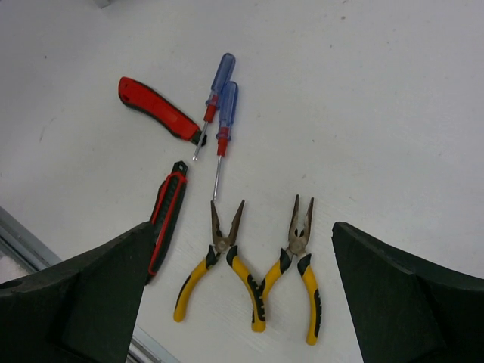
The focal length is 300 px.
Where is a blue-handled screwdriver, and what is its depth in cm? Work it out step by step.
Location: (231, 90)
Opposite edges: (214, 200), (231, 81)
Apparent size = √((231 - 214)² + (200 - 81)²) = 120 px
Physical size ≈ 15.9 cm
Distance from the camera = focal length · physical size / apparent size = 300 · 15.9 / 120 = 39.8 cm
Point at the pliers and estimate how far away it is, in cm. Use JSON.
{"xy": [222, 243], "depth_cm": 35.4}
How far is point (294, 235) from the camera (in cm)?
34.4
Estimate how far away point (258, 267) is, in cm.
35.3
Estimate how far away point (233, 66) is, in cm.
41.3
